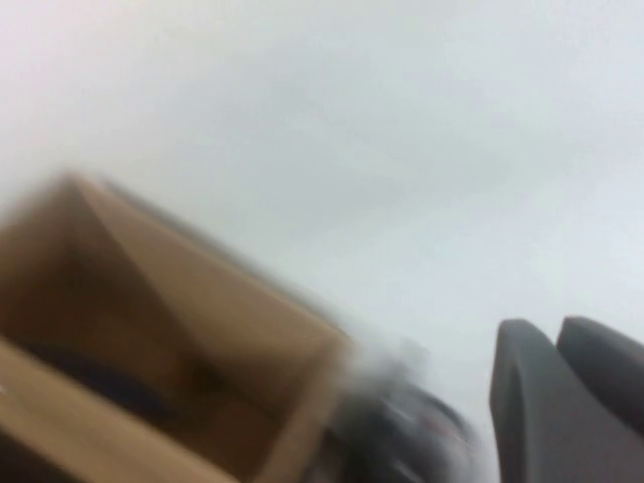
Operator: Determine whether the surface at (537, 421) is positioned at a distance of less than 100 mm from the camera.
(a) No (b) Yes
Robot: (b)
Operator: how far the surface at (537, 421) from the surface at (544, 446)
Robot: 0.7 cm
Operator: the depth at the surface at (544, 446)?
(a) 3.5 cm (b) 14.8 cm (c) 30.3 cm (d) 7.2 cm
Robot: (d)
